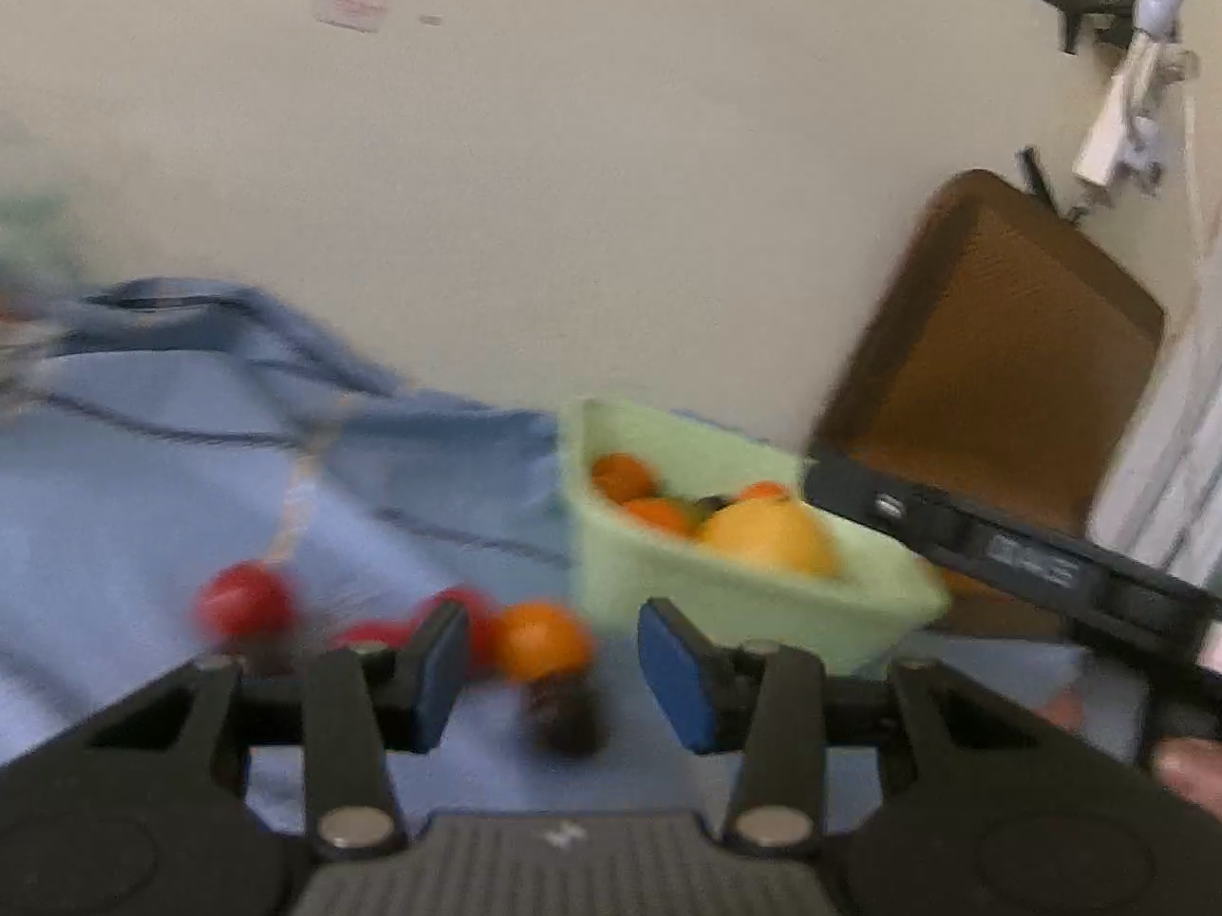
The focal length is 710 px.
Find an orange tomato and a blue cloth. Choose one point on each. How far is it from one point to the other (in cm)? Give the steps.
Orange tomato: at (538, 640), depth ≈ 21.9 cm
Blue cloth: at (22, 588), depth ≈ 17.4 cm
Gap across the image ≈ 16.6 cm
Depth gap = 21.9 − 17.4 = 4.5 cm
Total distance = √(gap across the image² + depth gap²) = √(16.6² + 4.5²) = 17.2 cm
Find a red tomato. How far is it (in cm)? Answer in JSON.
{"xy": [243, 602], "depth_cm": 18.7}
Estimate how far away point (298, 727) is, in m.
0.089
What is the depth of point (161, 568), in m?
0.214
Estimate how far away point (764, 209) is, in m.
0.382
